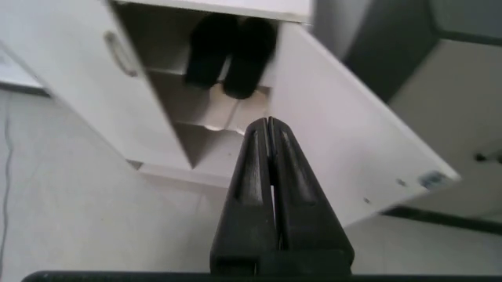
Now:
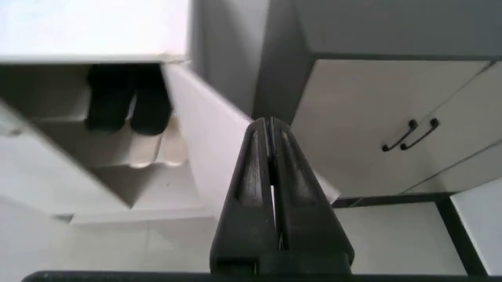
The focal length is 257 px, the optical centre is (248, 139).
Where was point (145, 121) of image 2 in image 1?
[236, 85]
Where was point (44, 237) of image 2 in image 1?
[116, 178]
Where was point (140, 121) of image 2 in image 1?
[231, 83]
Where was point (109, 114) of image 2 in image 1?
[204, 73]
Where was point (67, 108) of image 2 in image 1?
[168, 62]
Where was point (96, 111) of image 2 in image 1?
[193, 68]
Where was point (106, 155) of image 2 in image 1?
[185, 113]
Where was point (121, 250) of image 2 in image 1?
[177, 205]
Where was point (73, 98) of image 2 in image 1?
[173, 54]
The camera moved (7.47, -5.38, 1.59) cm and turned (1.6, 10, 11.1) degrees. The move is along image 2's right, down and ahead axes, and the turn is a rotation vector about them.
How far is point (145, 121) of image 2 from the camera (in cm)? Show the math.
In image 1: (236, 85)
Lens distortion: small
With the camera's turn undone = (236, 85) rotated by (-1.6, -10, -11.1) degrees = (181, 99)
Shift in x = 181 - 145 = 36 px
Pixels from centre = 181 - 248 = -67 px
Depth = (focal length * move right - pixels from centre * move ahead) / shift = (257 * 7.47 - (-67) * 1.59) / 36 = (1919.79 - (-106.53)) / 36 = 2026.32 / 36 = 56.3 cm
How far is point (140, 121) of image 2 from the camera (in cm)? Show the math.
In image 1: (231, 83)
Lens distortion: small
With the camera's turn undone = (231, 83) rotated by (-1.6, -10, -11.1) degrees = (175, 98)
Shift in x = 175 - 140 = 35 px
Pixels from centre = 175 - 248 = -73 px
Depth = (focal length * move right - pixels from centre * move ahead) / shift = (257 * 7.47 - (-73) * 1.59) / 35 = (1919.79 - (-116.07)) / 35 = 2035.86 / 35 = 58.2 cm
